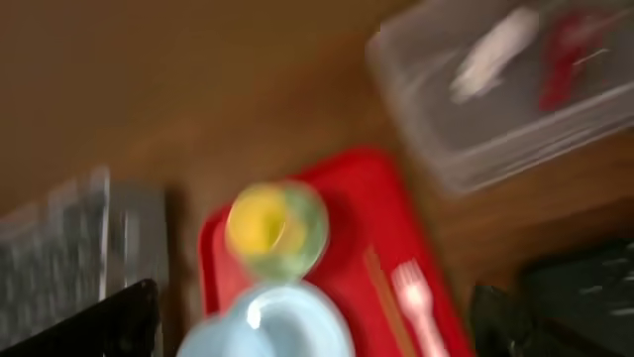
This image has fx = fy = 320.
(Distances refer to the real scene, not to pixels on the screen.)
A straight line from pixel (428, 177) to pixel (125, 208) would be 43.9 cm long.
The camera is separated from pixel (203, 39) by 46.1 cm.
The distance from the camera to pixel (580, 205) comes out to 32.8 cm.
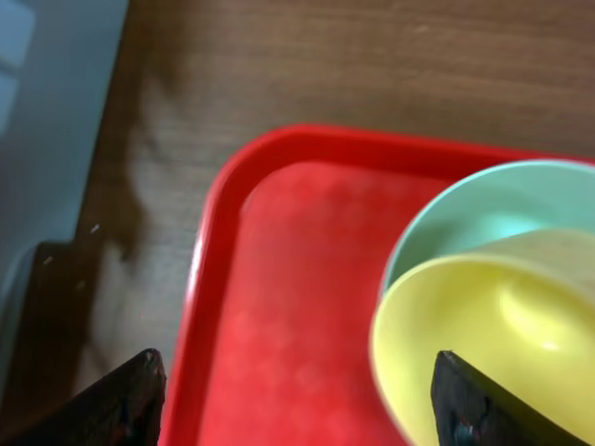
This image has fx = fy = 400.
A straight line from pixel (306, 40) to pixel (361, 302) would be 14.2 cm long.
The camera is separated from pixel (119, 276) by 20.7 cm.
The distance from the camera to pixel (306, 40) comes out to 21.8 cm.
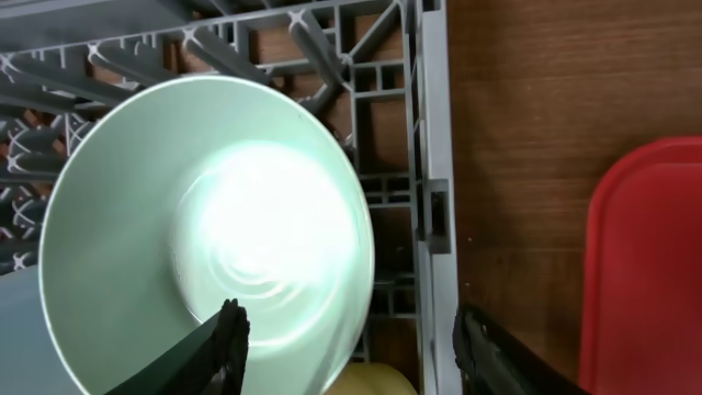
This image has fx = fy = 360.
A straight line from pixel (309, 106) to pixel (682, 259) would be 24.7 cm long.
The camera is separated from pixel (539, 190) by 22.6 cm.
The distance from the camera to pixel (285, 63) comes out to 24.3 cm.
